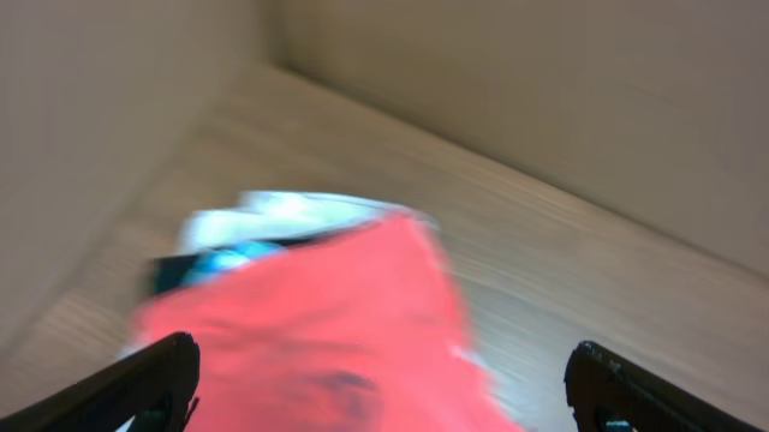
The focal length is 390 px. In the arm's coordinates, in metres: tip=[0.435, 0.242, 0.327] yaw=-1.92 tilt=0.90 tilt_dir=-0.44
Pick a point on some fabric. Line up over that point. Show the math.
Fabric: pixel (327, 325)
Going straight down, the gripper lands at: (351, 383)
Error right in the picture ≈ -0.019 m
Error up in the picture ≈ 0.039 m
Picture right, in the arm's axes = (cos(yaw), sin(yaw)) = (cos(-1.92), sin(-1.92)) = (-0.342, -0.940)
Picture up, in the arm's axes = (-sin(yaw), cos(yaw)) = (0.940, -0.342)
Move = error right · picture right + error up · picture up = -0.019 · (-0.342, -0.940) + 0.039 · (0.940, -0.342) = (0.043, 0.005) m
Goal = tip + move = (0.435, 0.242) + (0.043, 0.005) = (0.478, 0.247) m
Length of the move = √(0.043² + 0.005²) = 0.043 m
Already lined up (within 0.02 m)? 0.043 ≥ 0.02, so no
